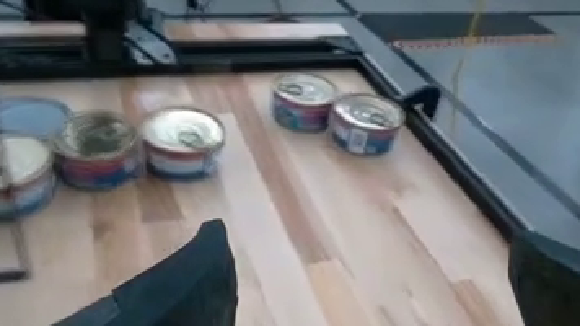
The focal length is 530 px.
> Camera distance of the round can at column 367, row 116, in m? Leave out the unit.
0.649
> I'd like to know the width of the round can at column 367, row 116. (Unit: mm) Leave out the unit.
86
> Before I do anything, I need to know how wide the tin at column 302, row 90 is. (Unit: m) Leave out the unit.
0.076
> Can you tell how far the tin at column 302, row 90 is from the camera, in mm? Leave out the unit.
682
